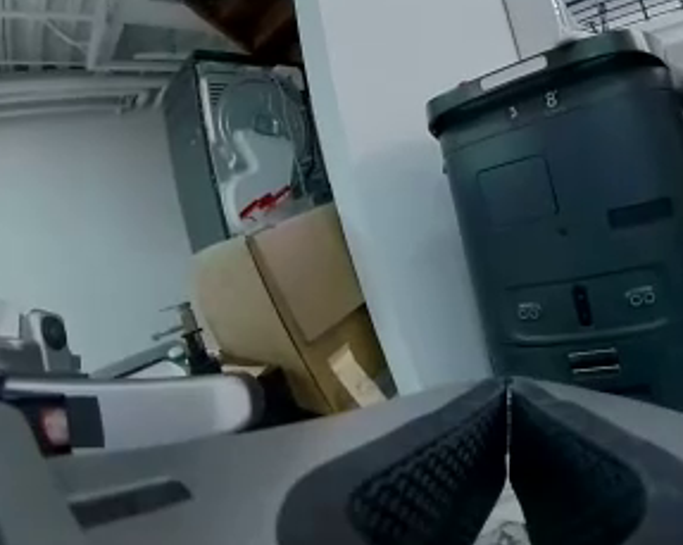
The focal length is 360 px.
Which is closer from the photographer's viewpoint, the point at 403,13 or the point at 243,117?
the point at 403,13

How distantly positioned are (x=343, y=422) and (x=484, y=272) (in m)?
0.705

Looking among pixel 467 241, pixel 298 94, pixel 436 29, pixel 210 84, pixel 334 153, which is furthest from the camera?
pixel 298 94

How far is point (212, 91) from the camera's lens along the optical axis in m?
1.504

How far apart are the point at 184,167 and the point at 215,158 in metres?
0.300

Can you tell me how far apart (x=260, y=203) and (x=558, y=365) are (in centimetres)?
102.9

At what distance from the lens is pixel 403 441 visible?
0.079 meters

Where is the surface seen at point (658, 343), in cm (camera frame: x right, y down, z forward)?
(54.7, 16.5, 48.5)

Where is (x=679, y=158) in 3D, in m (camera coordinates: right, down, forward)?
(0.547, -0.178, 0.392)

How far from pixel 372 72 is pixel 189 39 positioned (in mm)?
2451

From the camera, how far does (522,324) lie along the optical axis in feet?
2.239

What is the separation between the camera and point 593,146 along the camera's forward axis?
469 millimetres

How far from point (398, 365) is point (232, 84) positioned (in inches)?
53.82

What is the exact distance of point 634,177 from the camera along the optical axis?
0.437m

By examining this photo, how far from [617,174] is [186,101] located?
1.709 meters

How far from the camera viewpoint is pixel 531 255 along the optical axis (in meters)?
0.620

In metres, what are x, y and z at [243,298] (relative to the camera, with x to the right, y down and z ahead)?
(-0.230, 0.063, 0.924)

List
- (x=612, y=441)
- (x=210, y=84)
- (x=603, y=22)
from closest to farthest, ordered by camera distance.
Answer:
(x=612, y=441) < (x=210, y=84) < (x=603, y=22)

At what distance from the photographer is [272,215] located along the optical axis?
1.258 metres

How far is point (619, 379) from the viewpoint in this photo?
21.92 inches

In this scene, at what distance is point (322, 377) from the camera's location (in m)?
0.880

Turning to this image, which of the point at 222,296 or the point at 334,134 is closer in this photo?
the point at 334,134

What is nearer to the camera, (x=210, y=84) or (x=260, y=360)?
(x=260, y=360)
